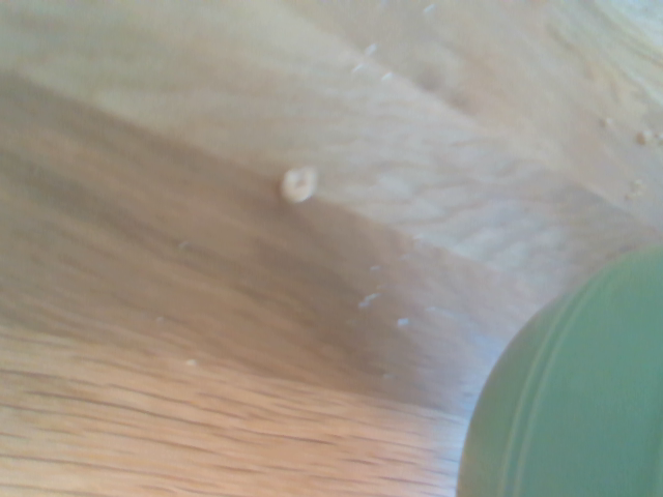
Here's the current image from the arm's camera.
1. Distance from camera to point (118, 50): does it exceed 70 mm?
Yes
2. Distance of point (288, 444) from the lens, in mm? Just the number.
145
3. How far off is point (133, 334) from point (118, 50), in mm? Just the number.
62
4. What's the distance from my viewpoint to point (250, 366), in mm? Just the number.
142
